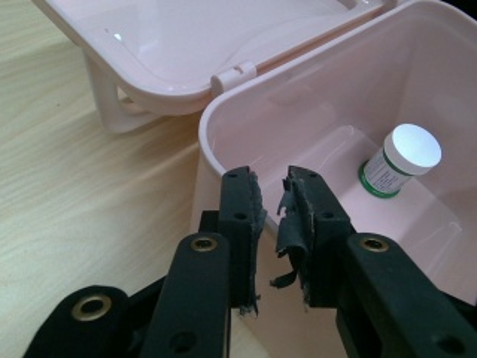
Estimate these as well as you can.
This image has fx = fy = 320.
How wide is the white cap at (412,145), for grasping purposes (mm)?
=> 38 mm
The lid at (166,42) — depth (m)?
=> 0.193 m
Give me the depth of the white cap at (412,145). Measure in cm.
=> 24.2 cm
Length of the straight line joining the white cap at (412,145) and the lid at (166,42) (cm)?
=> 18.8 cm
